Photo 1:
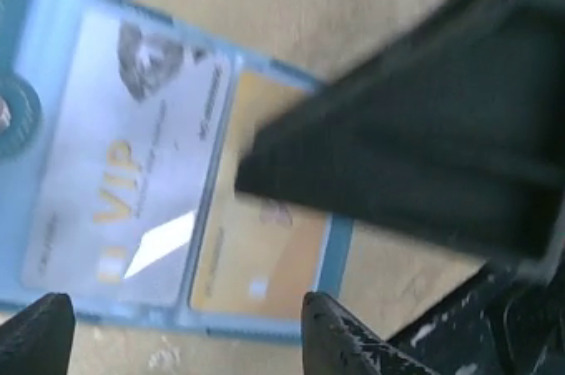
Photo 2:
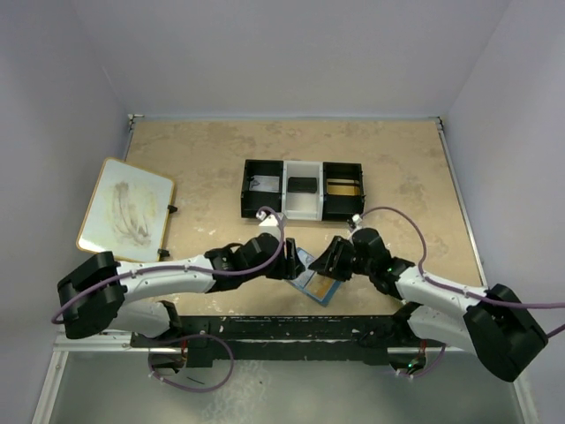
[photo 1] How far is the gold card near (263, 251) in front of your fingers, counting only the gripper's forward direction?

2.6 inches

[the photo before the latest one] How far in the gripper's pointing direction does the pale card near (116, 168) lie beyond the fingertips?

2.5 inches

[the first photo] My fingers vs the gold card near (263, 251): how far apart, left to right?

1.0 inches right

